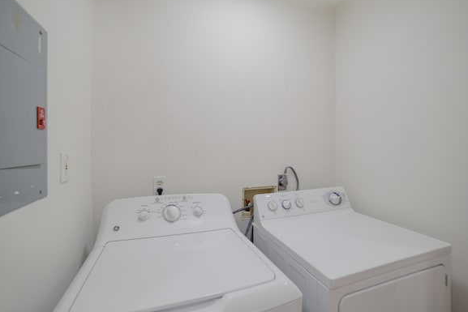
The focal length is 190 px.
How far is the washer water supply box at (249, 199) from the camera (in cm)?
139.4
